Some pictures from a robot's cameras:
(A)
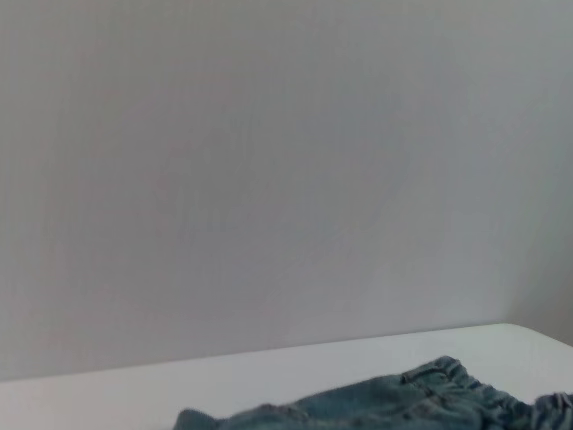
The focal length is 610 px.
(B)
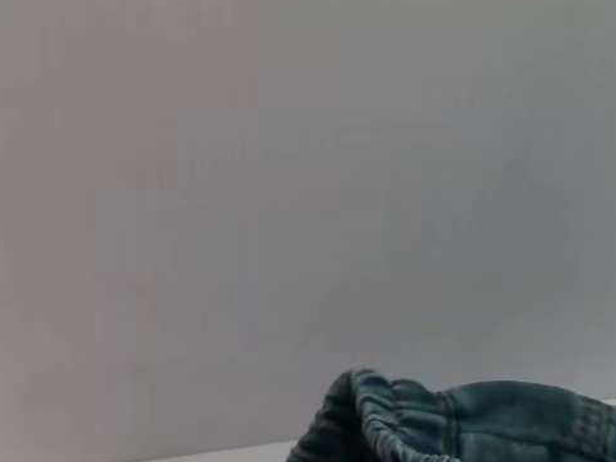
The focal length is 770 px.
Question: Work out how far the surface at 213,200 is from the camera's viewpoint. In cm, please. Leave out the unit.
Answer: 35.5

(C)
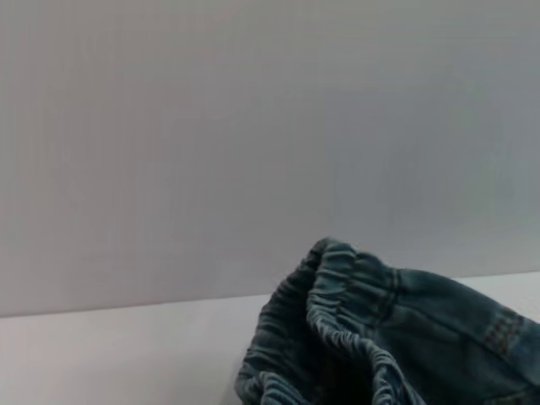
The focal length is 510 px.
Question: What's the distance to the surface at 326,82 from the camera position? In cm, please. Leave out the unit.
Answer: 33.4

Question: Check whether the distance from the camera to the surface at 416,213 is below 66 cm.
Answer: Yes.

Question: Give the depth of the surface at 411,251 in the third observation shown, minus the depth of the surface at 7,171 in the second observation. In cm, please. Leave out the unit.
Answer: 12.1

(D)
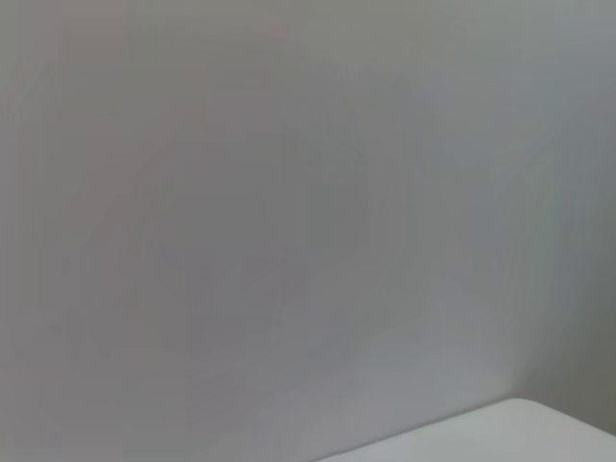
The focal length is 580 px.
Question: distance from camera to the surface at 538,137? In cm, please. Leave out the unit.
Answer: 57.8

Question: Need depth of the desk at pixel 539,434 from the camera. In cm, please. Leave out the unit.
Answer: 59.8

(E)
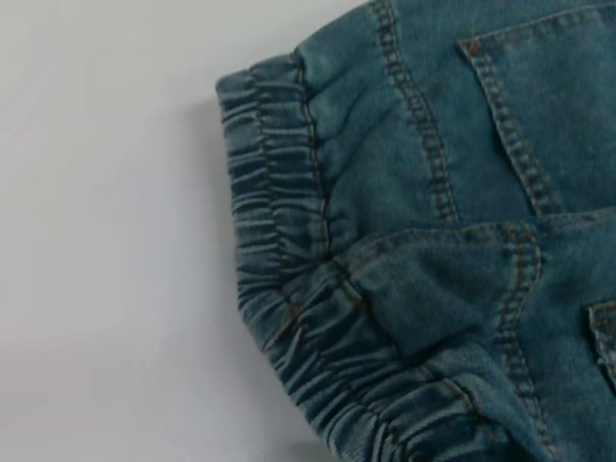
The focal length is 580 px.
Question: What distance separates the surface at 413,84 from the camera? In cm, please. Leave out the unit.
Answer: 38.5

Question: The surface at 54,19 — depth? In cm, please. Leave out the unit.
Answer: 43.4

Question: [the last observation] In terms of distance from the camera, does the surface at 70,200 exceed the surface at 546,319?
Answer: Yes.

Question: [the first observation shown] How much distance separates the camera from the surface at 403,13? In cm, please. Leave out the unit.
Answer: 48.9

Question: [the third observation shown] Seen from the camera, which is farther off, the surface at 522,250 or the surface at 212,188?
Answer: surface at 522,250

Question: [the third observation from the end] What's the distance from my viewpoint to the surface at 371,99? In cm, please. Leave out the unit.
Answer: 34.9

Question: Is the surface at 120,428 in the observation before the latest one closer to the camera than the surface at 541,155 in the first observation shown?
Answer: Yes.

